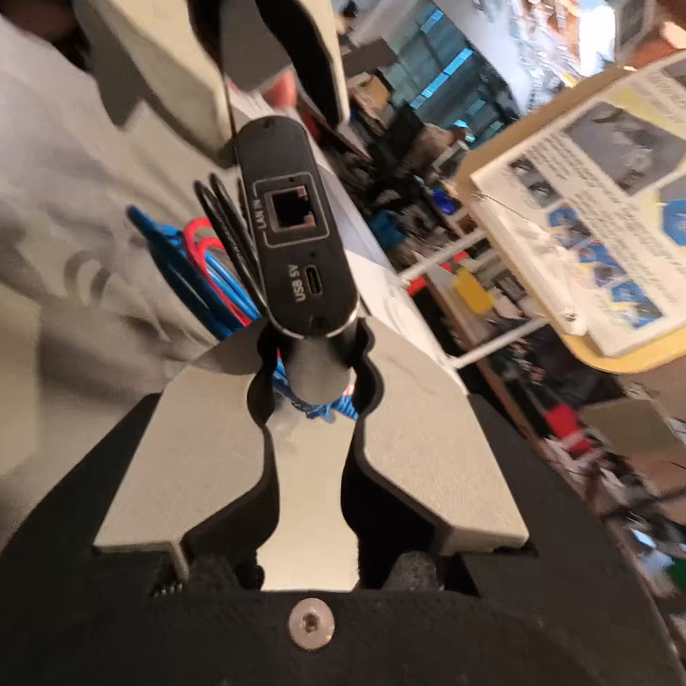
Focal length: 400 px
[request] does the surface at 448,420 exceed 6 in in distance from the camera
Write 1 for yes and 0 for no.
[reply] 0
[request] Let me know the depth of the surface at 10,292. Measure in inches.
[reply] 6.3
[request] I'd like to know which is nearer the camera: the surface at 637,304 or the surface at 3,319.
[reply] surface at 3,319
